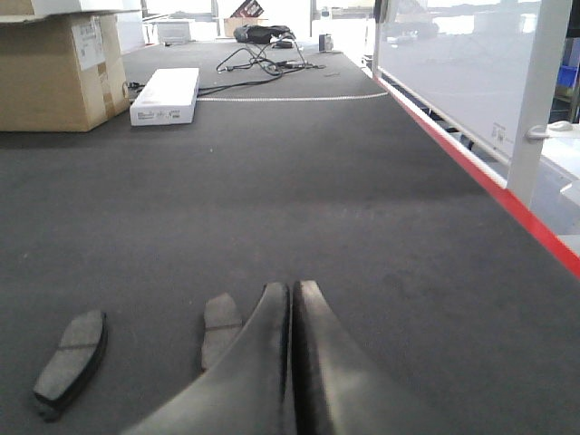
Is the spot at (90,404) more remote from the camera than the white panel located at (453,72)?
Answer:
no
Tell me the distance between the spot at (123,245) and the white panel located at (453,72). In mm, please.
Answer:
About 763 millimeters, straight-line.
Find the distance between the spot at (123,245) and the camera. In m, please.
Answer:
Looks like 0.552 meters.
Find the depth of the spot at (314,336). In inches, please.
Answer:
The camera is 3.4 inches from the spot at (314,336).
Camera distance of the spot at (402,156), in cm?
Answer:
I'd estimate 84.1 centimeters.
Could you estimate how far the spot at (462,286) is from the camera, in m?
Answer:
0.461 meters from the camera.
